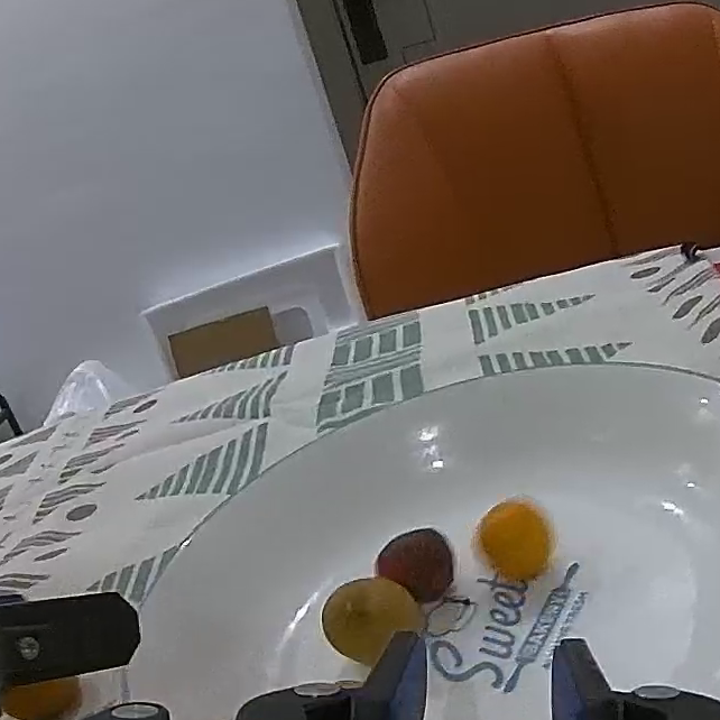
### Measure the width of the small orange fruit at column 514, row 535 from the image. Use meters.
About 0.023 m.

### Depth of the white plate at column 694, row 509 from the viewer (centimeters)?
About 25.3 cm.

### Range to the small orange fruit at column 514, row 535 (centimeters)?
About 25.6 cm.

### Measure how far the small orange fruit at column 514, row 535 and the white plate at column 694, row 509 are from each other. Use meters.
About 0.056 m.

